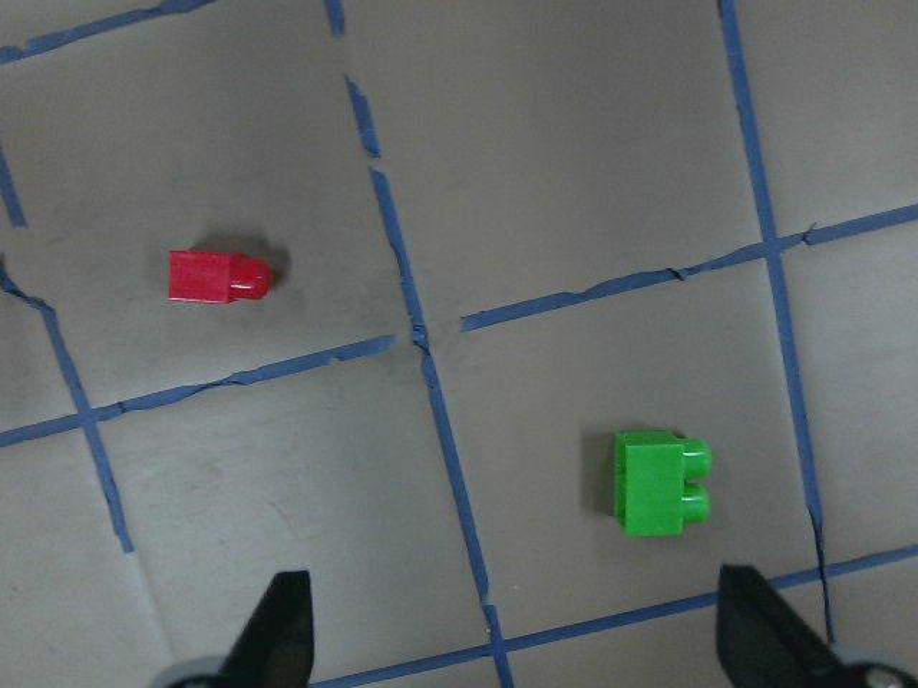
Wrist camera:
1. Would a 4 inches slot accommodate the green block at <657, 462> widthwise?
Yes
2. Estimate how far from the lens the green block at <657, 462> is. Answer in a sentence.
From the lens, the green block at <657, 462> is about 432 millimetres away.
